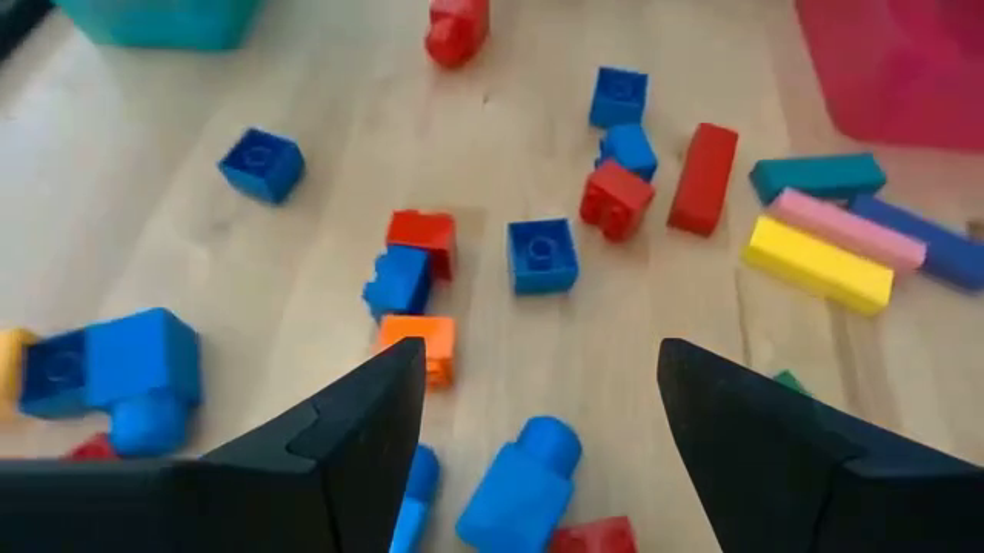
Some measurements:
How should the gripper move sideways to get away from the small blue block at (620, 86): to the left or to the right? left
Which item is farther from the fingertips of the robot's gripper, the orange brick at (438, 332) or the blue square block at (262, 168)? the blue square block
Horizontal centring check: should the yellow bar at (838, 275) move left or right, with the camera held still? left
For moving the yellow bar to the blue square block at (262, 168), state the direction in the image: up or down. up
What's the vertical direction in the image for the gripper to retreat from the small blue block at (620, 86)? down
